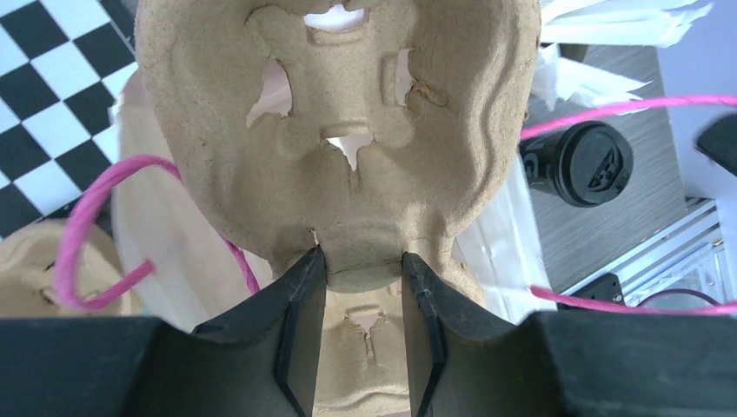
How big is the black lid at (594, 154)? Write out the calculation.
True size ≈ 8.4 cm
Edge pixels: (591, 206), (597, 122)
Size in the image = sqrt((597 - 591)^2 + (206 - 122)^2) = 84 px
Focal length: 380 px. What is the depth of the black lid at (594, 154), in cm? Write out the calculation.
Distance from the camera = focal length * true size / size in the image = 380 * 8.4 / 84 = 38.0 cm
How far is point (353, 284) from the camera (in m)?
0.144
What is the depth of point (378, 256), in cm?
14.0
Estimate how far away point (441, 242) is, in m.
0.139
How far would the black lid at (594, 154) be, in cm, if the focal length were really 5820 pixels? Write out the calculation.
Distance from the camera = focal length * true size / size in the image = 5820 * 8.4 / 84 = 582.0 cm
